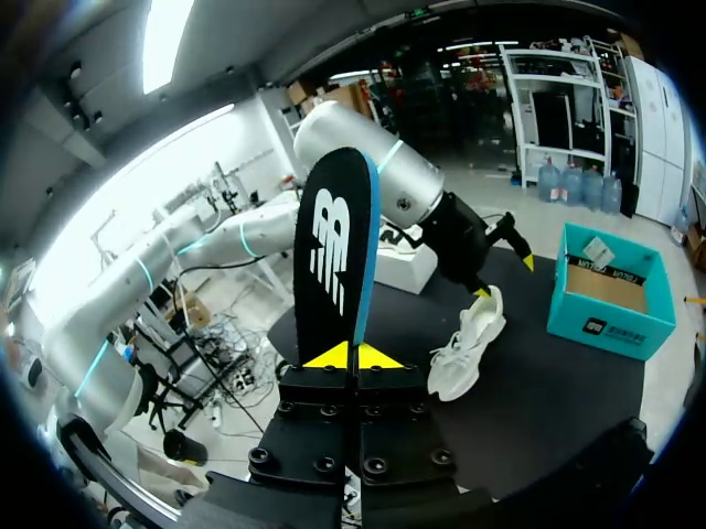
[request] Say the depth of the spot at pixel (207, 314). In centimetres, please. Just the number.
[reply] 243.2
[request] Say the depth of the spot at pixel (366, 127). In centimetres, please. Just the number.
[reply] 24.7
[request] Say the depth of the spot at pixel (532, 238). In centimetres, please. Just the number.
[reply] 167.1
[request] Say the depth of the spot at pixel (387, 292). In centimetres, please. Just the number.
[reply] 75.2
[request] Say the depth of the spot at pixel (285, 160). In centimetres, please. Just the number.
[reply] 480.2
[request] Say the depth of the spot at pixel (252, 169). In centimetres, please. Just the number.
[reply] 434.9
